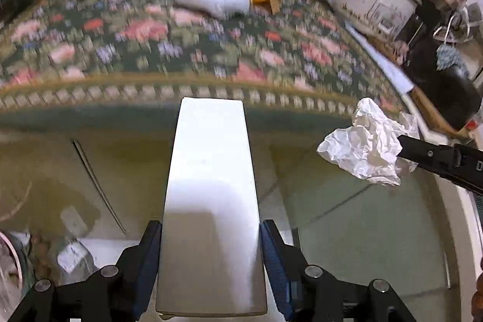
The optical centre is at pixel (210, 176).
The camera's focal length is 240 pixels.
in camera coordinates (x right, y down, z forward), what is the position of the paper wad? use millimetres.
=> 118, -18, 148
